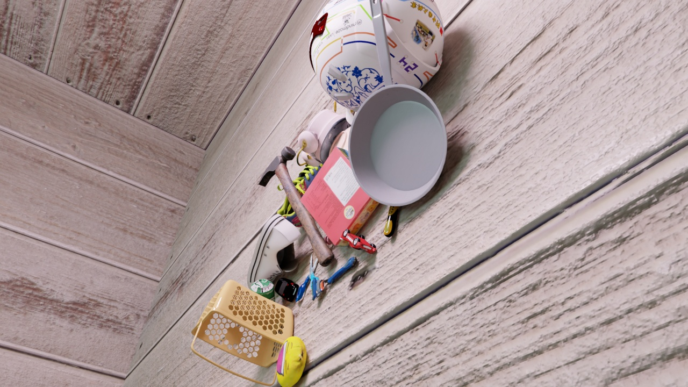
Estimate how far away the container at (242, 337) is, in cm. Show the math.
Edge pixels: (192, 331), (275, 374)
Actual size: about 19.2 cm
Size in the image = sqrt((275 - 192)^2 + (374 - 331)^2) = 93 px
Focal length: about 490 px
Depth = focal length * actual size / size in the image = 490 * 19.2 / 93 = 101.2 cm
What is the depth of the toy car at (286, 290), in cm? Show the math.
Edge pixels: (275, 285), (297, 293)
Actual size: about 5.4 cm
Size in the image = sqrt((297 - 275)^2 + (293 - 285)^2) = 23 px
Depth = focal length * actual size / size in the image = 490 * 5.4 / 23 = 115.0 cm
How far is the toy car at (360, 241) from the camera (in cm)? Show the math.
Edge pixels: (341, 234), (376, 250)
Actual size: about 7.1 cm
Size in the image = sqrt((376 - 341)^2 + (250 - 234)^2) = 38 px
Depth = focal length * actual size / size in the image = 490 * 7.1 / 38 = 91.6 cm
